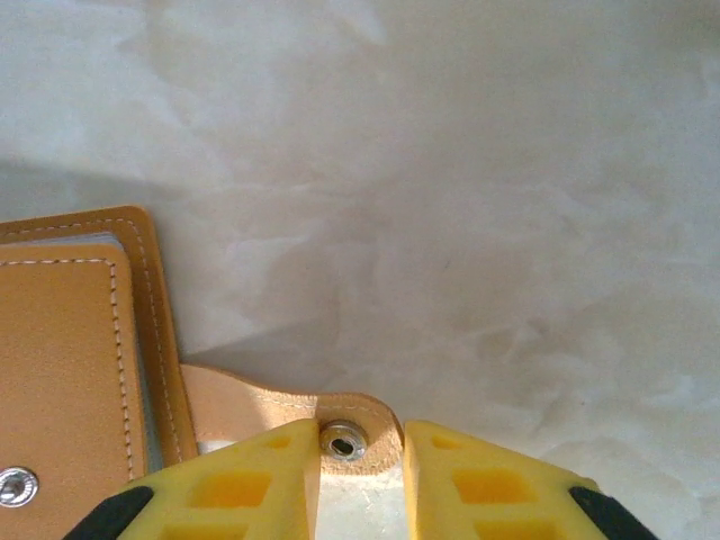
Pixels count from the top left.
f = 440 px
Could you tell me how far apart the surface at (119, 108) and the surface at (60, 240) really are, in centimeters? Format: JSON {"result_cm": 3.5}
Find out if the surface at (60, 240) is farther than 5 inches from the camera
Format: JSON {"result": false}
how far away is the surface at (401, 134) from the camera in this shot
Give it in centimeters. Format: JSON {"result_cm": 10.6}
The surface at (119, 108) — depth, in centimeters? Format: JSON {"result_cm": 10.8}
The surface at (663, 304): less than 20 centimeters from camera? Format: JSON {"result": true}
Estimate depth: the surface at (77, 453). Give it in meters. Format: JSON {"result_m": 0.097}
